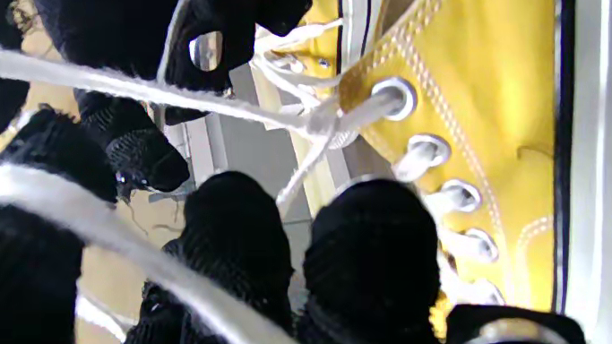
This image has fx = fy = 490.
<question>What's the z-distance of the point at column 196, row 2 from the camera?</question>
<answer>Depth: 5.9 in.</answer>
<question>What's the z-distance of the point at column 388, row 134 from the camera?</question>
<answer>Depth: 5.5 in.</answer>
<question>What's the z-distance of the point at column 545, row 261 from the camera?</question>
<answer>Depth: 5.1 in.</answer>
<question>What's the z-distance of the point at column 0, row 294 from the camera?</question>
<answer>Depth: 2.3 in.</answer>
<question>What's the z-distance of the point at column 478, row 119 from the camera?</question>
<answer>Depth: 5.0 in.</answer>
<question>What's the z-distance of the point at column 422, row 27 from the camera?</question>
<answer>Depth: 4.9 in.</answer>
